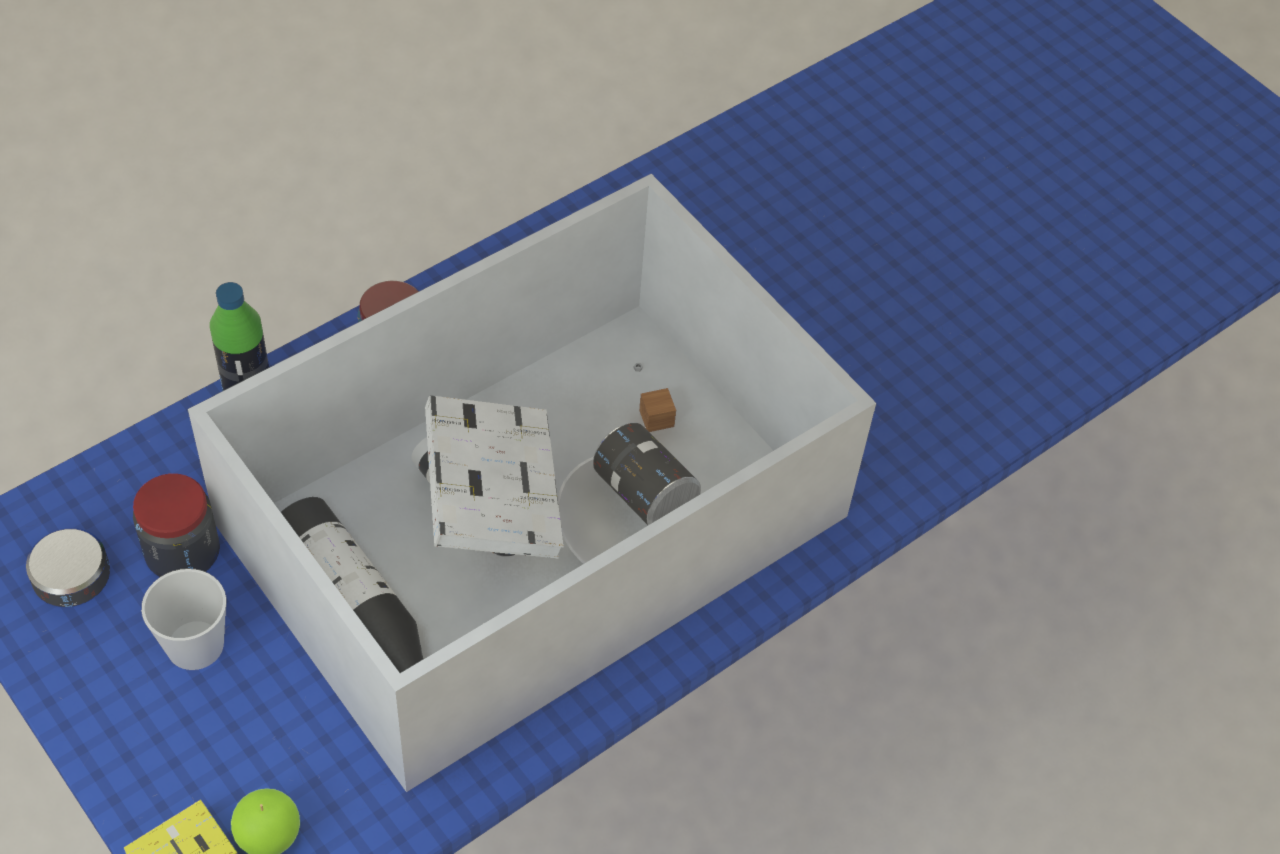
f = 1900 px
What depth would a depth sensor at the camera report for the book located at [492, 478]?
I'd say 6.5 feet.

What depth would a depth sensor at the camera report for the spot at [286, 611]?
I'd say 6.7 feet.

What depth would a depth sensor at the camera report for the can located at [644, 472]?
I'd say 6.8 feet.

What depth would a depth sensor at the camera report for the cube located at [657, 410]?
I'd say 7.3 feet.

What depth would a depth sensor at the camera report for the spot at [372, 407]?
I'd say 7.1 feet.

What depth would a depth sensor at the camera report for the cup located at [187, 617]?
I'd say 6.8 feet.

Verify: the spot at [917, 146] has smaller depth from the camera than the spot at [466, 607]. True or false?
false

how far between the spot at [286, 611] and the cube located at [657, 410]
About 1.6 feet.

